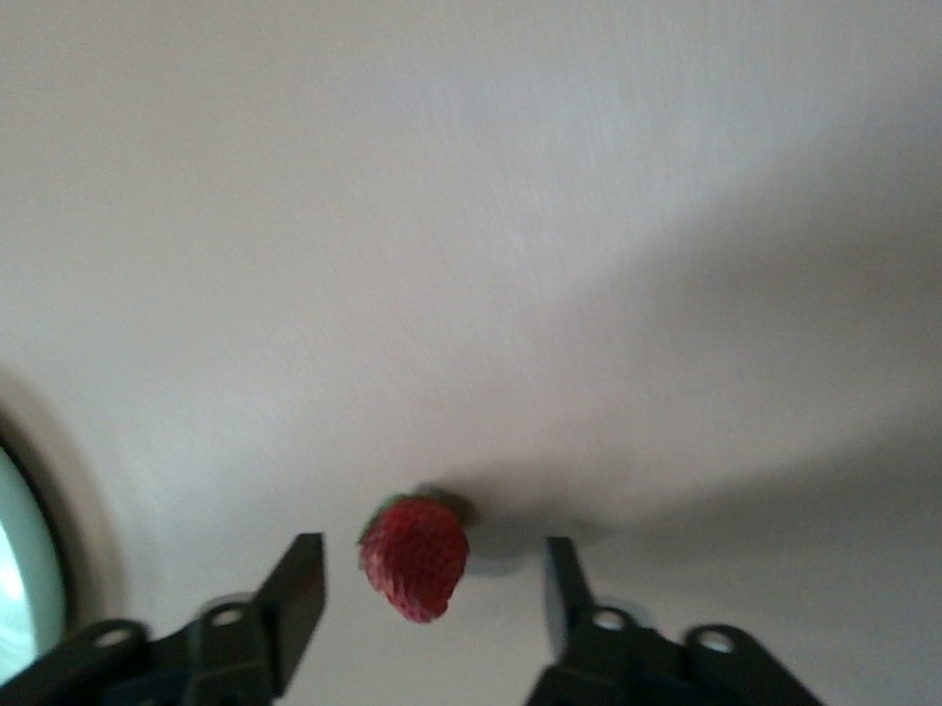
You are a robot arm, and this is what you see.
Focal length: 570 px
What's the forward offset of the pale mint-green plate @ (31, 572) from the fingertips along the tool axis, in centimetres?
About 12.4 cm.
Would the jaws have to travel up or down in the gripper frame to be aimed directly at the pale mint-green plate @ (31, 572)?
Down.
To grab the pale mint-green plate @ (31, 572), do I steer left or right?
Left.
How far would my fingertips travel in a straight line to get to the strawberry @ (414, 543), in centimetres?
About 0.9 cm.
